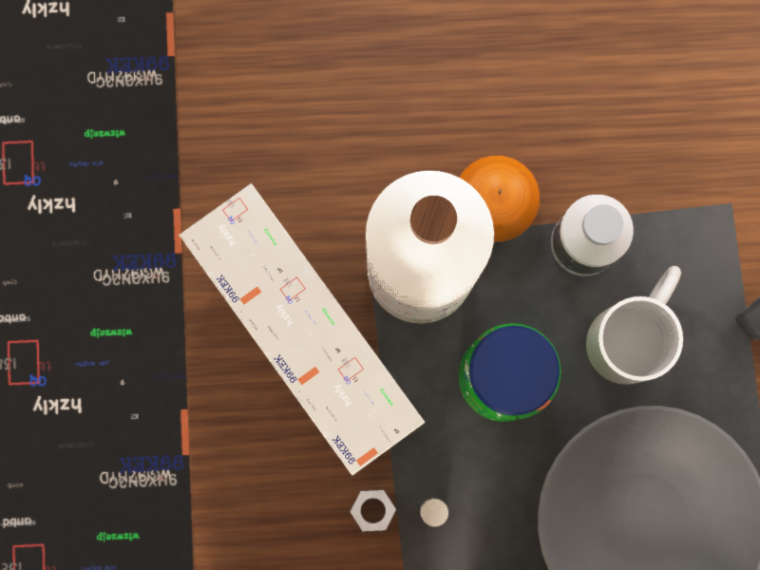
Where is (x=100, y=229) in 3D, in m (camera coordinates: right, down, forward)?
(-0.396, -0.079, 2.304)

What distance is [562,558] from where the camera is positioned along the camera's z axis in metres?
1.301

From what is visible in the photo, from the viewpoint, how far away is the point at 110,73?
232.6 cm

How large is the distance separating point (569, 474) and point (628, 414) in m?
0.069

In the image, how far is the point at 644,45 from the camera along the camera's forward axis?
4.494ft

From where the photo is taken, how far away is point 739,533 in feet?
4.277

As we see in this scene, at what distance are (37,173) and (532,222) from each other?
1141mm

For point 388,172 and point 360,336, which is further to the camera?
point 388,172

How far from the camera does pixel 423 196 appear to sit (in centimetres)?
107.6

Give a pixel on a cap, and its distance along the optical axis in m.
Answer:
[434,512], 1.305 m

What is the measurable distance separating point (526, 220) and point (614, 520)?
0.835 ft

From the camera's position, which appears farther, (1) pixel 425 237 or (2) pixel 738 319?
(2) pixel 738 319

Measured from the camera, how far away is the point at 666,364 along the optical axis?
1283mm

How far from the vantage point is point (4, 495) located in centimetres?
226.7

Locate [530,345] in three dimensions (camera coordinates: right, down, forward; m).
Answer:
(0.113, 0.045, 1.226)

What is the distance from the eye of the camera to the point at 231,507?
1331mm

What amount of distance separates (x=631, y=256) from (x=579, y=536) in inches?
9.24

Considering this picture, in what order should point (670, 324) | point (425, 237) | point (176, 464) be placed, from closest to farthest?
point (425, 237)
point (670, 324)
point (176, 464)

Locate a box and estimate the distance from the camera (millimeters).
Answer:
[301,329], 1069 millimeters
